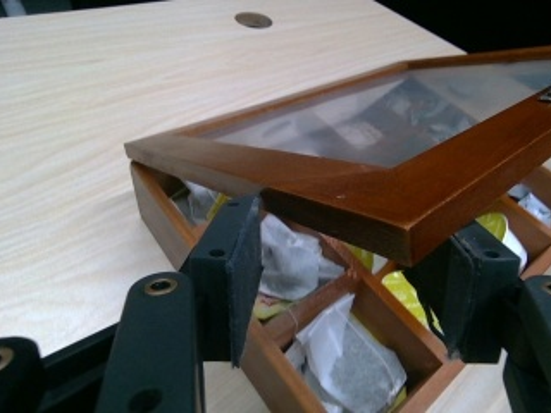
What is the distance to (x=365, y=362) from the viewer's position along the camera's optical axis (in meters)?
0.174

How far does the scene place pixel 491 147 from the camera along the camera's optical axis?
3.55 inches

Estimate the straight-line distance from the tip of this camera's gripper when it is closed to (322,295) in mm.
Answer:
76

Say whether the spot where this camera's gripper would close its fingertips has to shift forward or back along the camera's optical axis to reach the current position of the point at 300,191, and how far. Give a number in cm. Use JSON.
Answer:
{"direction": "back", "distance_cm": 1.9}

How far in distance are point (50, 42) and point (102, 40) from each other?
1.85 inches

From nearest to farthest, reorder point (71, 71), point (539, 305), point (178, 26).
point (539, 305), point (71, 71), point (178, 26)

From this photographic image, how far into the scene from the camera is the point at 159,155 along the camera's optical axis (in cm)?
19.2

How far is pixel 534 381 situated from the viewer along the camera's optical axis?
6.1 cm

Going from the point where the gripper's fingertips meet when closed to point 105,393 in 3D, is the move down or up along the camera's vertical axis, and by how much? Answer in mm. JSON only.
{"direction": "down", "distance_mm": 18}

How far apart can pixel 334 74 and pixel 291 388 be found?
0.370 metres

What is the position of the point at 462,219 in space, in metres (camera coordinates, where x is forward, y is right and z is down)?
(0.076, 0.040, 0.003)

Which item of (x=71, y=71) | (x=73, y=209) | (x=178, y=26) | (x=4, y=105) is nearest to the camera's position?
(x=73, y=209)

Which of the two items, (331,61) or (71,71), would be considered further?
(331,61)

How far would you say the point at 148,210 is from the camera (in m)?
0.228

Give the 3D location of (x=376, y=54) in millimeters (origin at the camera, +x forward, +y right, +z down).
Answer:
(487, 135, -204)

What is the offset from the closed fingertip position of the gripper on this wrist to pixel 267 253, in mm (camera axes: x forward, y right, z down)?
(82, -23, 18)

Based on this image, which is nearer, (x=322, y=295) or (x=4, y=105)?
(x=322, y=295)

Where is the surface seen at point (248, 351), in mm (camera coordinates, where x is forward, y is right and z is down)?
(176, -12, 68)

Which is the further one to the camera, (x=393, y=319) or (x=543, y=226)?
(x=543, y=226)

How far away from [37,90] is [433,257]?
36.6 centimetres

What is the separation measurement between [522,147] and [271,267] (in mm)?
126

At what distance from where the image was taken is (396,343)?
0.580ft

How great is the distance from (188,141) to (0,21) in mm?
348

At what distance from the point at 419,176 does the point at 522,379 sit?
45mm

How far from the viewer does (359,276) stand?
0.612ft

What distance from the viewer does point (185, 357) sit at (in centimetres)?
5.4

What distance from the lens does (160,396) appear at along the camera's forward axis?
1.92 inches
